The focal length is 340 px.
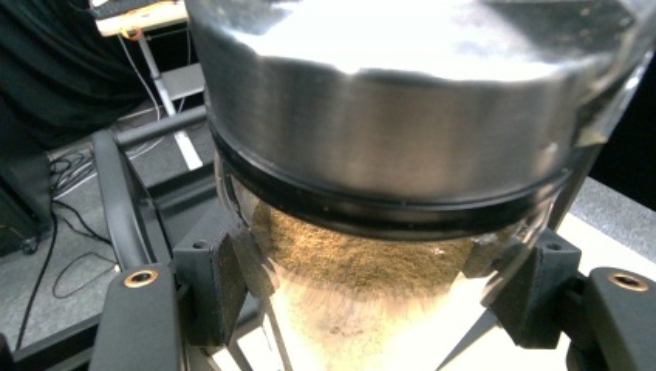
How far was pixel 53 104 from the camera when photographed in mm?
1637

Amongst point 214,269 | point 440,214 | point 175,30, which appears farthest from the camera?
point 175,30

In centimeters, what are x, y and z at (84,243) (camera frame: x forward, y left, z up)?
(133.6, 97.8, -23.1)

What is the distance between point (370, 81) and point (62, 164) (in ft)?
7.323

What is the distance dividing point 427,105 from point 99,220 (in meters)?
1.718

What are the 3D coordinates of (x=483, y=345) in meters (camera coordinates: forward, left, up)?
(0.381, -0.177, -0.182)

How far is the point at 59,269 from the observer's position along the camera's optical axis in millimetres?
1247

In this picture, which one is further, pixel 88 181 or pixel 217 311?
pixel 88 181

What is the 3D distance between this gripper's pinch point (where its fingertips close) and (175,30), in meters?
1.837

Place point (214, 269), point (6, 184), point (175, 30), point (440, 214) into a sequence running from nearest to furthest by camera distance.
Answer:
point (440, 214) < point (214, 269) < point (6, 184) < point (175, 30)

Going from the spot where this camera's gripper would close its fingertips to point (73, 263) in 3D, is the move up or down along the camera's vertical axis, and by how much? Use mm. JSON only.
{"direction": "down", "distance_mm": 288}

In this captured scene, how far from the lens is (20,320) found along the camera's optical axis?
3.608 ft

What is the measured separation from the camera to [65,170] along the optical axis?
5.629ft

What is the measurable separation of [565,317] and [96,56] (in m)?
2.032

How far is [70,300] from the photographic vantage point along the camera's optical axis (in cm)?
114.2

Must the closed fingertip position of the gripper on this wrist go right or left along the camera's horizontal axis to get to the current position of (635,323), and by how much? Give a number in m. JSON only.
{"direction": "right", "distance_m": 0.041}

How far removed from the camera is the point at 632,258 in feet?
1.444

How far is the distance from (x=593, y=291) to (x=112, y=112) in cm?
218.7

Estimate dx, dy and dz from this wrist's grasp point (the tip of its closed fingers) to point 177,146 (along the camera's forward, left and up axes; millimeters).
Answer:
(1682, 819, 221)

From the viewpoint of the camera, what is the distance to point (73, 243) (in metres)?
1.339

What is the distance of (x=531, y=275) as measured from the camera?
0.241 feet

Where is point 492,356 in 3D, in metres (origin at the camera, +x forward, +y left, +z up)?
(0.371, -0.183, -0.190)

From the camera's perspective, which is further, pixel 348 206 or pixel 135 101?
pixel 135 101

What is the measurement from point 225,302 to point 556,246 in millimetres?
75

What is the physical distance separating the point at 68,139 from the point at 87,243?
0.768 m

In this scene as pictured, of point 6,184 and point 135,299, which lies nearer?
point 135,299

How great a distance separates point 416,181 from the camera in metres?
0.044
